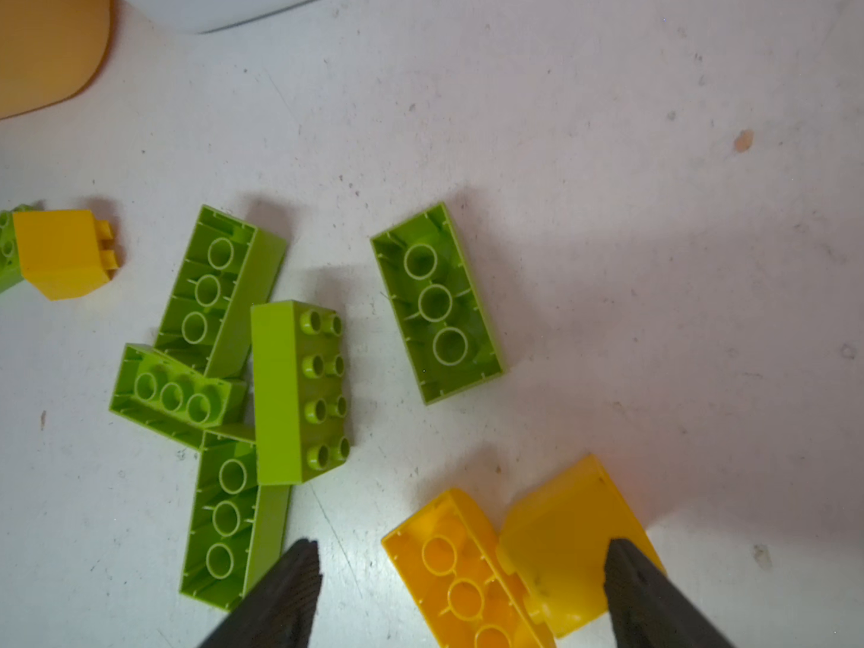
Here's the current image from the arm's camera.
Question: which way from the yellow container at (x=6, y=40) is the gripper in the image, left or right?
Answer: right

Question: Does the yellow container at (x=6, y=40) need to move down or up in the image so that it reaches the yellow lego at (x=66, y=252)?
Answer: down

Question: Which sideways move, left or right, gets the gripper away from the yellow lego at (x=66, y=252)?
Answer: right

